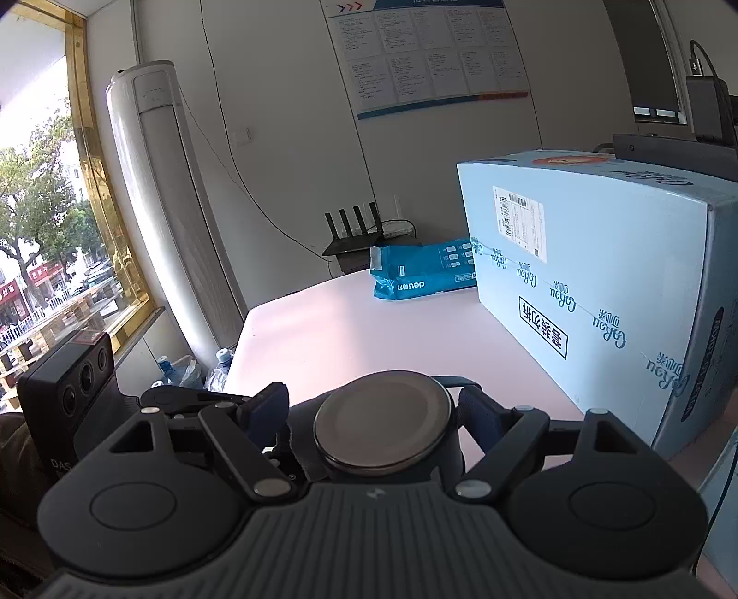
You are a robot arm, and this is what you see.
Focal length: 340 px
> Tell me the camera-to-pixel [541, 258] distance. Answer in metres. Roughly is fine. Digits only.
0.38
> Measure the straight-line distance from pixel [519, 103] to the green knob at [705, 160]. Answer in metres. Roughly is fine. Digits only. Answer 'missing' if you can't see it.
missing
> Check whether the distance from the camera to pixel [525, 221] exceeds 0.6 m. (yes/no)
no
